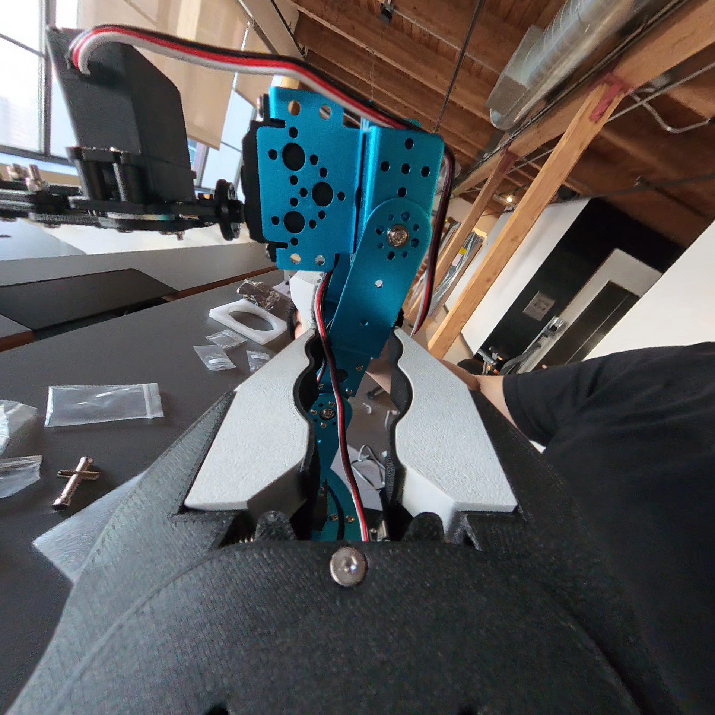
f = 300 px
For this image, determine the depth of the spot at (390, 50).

4105 mm

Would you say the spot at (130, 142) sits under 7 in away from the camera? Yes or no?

yes

